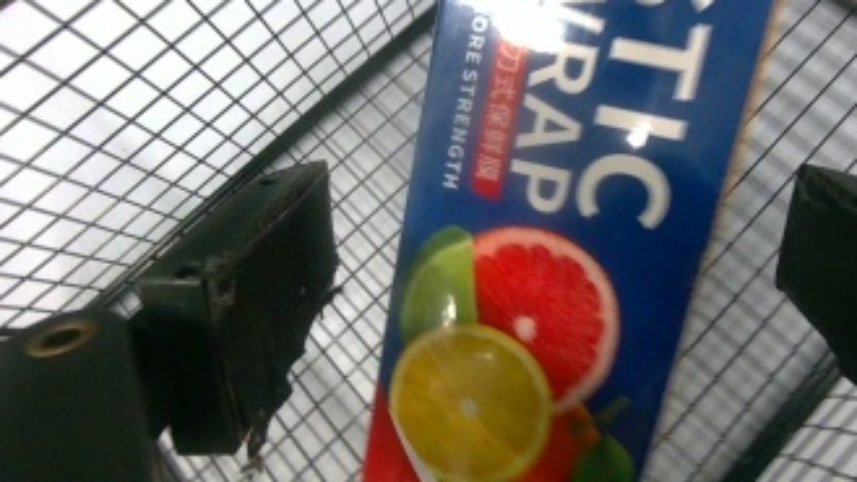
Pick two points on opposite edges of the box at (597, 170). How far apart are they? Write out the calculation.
Real size ≈ 4.9 cm
Edge pixels: (421, 138), (720, 193)
Apparent size = √((720 − 421)² + (193 − 138)²) = 304 px
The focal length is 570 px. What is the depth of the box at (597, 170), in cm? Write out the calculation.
Depth = focal length × real size ÷ apparent size = 570 × 4.9 ÷ 304 = 9.2 cm
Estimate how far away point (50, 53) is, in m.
0.139
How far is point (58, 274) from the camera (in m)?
0.191
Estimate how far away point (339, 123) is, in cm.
22.8
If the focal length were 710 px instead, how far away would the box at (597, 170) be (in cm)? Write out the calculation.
Depth = focal length × real size ÷ apparent size = 710 × 4.9 ÷ 304 = 11.4 cm
